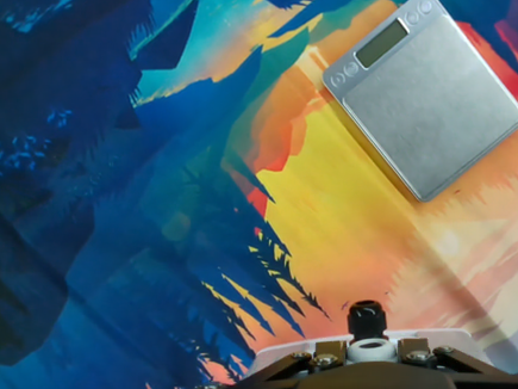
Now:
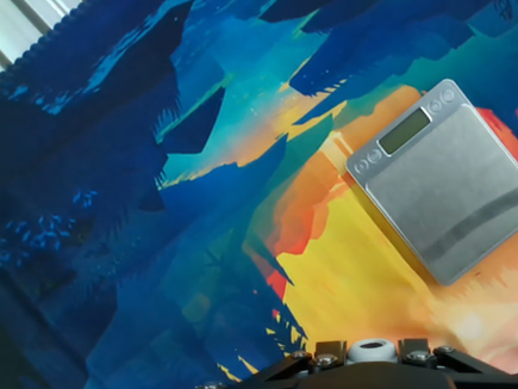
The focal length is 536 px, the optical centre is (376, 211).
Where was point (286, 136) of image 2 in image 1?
[261, 48]
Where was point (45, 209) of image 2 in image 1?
[20, 127]
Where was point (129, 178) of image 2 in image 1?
[103, 95]
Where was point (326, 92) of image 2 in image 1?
[302, 5]
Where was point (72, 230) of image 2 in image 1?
[47, 151]
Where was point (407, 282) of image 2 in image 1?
[387, 199]
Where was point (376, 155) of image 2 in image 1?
[353, 68]
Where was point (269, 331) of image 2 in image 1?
[252, 248]
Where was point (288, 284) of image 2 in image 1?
[269, 202]
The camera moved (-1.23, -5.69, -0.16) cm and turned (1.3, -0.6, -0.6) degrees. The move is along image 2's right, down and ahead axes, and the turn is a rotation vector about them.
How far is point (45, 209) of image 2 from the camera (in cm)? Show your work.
Same point in image 1: (20, 127)
Lens distortion: small
Without the rotation = (20, 127) rotated by (-1.3, 0.6, 0.6) degrees = (30, 136)
Shift in y = 136 − 209 = -73 px
Pixels from centre = 136 − 211 = -75 px
Depth = (focal length × move down − pixels from centre × move ahead) / shift = (536 × (-5.69) − (-75) × (-0.16)) / (-73) = (-3049.84 − 12) / (-73) = -3061.84 / (-73) = 41.9 cm
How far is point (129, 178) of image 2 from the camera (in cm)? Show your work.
Same point in image 1: (103, 95)
Lens distortion: small
Without the rotation = (103, 95) rotated by (-1.3, 0.6, 0.6) degrees = (112, 105)
Shift in y = 105 − 178 = -73 px
Pixels from centre = 105 − 211 = -106 px
Depth = (focal length × move down − pixels from centre × move ahead) / shift = (536 × (-5.69) − (-106) × (-0.16)) / (-73) = (-3049.84 − 16.96) / (-73) = -3066.8 / (-73) = 42.0 cm
